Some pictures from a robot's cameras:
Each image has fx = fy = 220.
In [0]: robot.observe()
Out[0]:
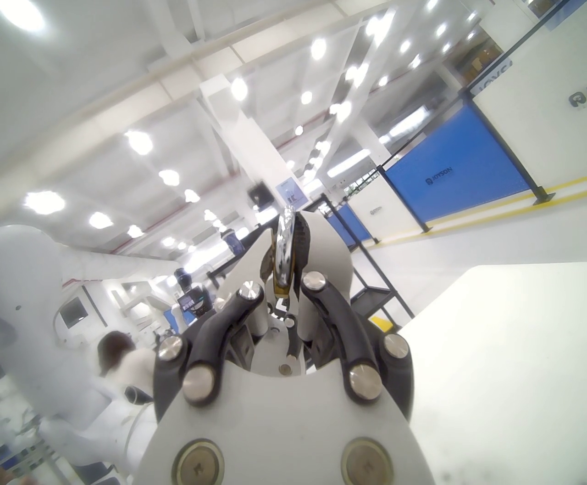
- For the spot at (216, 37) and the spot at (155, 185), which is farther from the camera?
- The spot at (155, 185).
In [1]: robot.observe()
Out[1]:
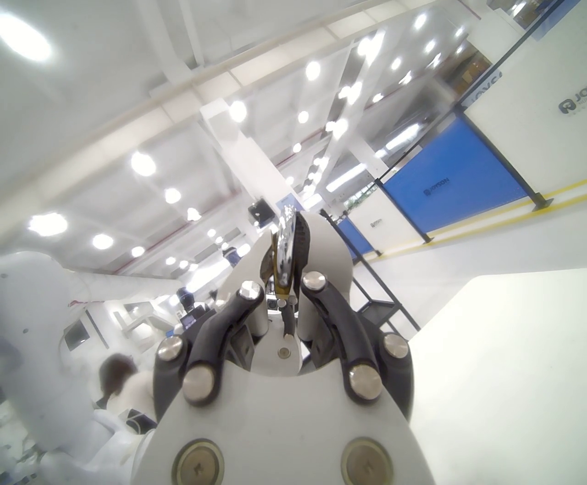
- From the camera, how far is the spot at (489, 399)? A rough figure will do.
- Approximately 0.3 m.
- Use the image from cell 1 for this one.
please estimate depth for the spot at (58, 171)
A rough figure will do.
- Approximately 2.4 m.
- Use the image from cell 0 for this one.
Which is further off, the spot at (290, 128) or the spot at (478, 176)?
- The spot at (290, 128).
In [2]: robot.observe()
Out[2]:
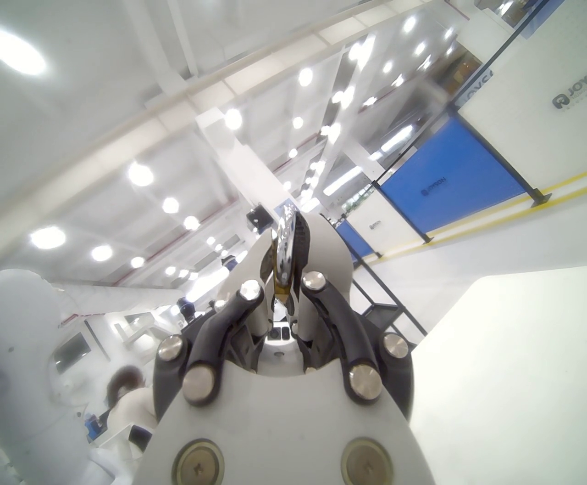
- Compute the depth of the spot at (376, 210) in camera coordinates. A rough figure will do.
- Approximately 3.5 m.
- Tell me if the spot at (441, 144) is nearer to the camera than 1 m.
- Nope.
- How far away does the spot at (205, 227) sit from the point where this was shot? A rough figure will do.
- Approximately 5.4 m.
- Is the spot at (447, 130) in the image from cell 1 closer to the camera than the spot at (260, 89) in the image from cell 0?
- Yep.
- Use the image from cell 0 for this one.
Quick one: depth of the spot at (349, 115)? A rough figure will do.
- Approximately 4.9 m.
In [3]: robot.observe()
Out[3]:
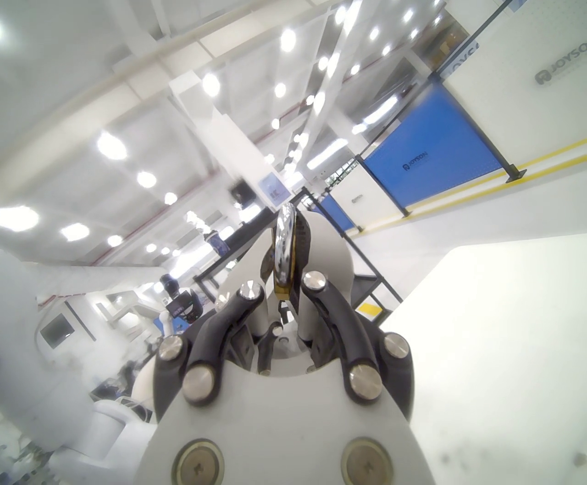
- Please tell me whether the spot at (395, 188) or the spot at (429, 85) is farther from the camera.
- The spot at (395, 188).
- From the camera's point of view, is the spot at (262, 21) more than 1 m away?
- Yep.
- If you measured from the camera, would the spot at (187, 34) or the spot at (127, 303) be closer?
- The spot at (187, 34).
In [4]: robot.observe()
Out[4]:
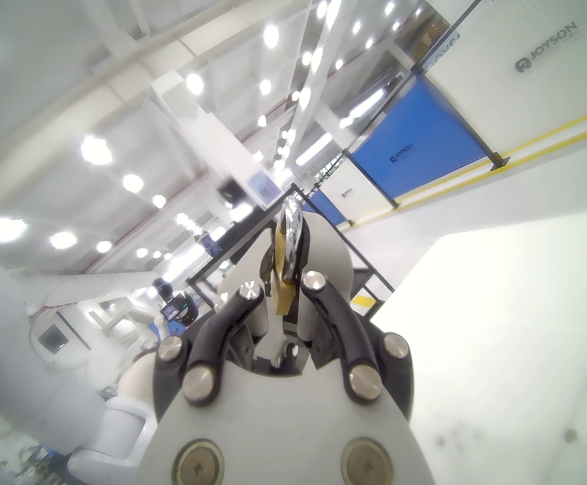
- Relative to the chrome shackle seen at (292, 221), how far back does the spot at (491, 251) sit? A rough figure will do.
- Approximately 0.3 m.
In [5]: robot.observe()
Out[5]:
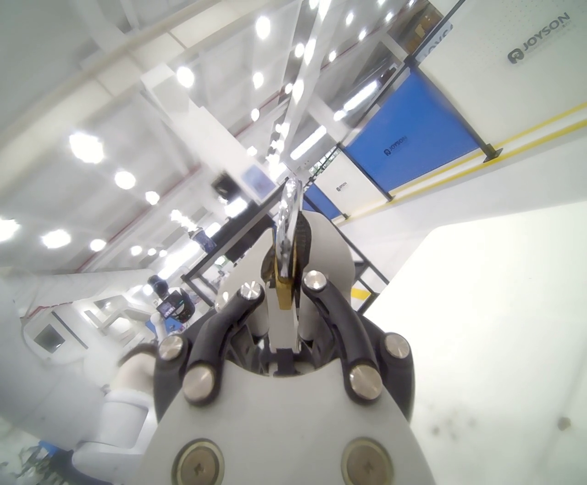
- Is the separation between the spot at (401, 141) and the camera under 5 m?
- Yep.
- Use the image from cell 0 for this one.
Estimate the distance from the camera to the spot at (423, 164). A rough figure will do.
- Approximately 2.5 m.
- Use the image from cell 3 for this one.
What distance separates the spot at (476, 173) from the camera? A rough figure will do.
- Approximately 2.1 m.
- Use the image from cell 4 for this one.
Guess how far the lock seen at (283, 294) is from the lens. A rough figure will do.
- Approximately 0.1 m.
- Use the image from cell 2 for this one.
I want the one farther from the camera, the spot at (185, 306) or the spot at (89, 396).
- The spot at (89, 396).
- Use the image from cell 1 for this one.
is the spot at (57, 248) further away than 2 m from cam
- Yep.
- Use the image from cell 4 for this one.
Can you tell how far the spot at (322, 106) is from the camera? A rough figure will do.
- Approximately 5.4 m.
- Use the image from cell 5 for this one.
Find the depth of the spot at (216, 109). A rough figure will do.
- Approximately 3.9 m.
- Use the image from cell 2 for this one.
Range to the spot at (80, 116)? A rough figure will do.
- Approximately 2.3 m.
